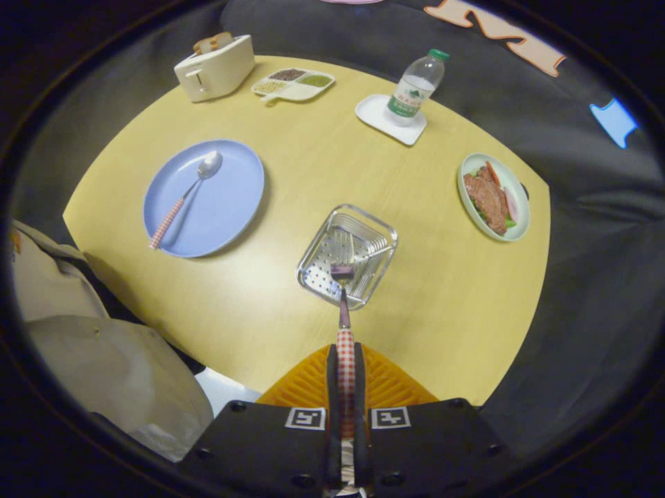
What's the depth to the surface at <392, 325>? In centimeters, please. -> 30.1 cm.
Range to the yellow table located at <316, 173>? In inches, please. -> 13.5 in.
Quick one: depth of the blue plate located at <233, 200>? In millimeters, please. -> 315 mm.
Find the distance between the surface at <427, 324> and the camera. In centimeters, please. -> 30.5 cm.
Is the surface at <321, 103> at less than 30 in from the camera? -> Yes.
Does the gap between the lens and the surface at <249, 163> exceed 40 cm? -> No.
